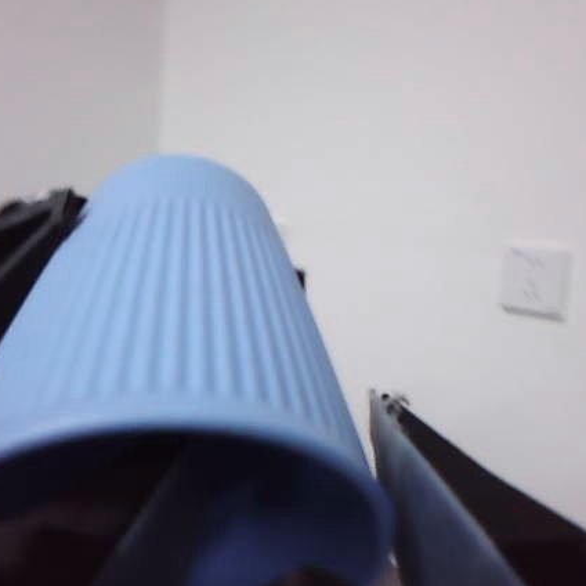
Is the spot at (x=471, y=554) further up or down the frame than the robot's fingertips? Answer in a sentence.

In the frame, the spot at (x=471, y=554) appears further down.

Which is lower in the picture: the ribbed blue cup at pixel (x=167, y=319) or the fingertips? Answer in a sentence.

The fingertips are lower in the picture.

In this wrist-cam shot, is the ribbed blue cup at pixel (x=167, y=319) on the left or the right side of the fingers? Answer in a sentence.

Compared with the jaws, the ribbed blue cup at pixel (x=167, y=319) is off to the left.

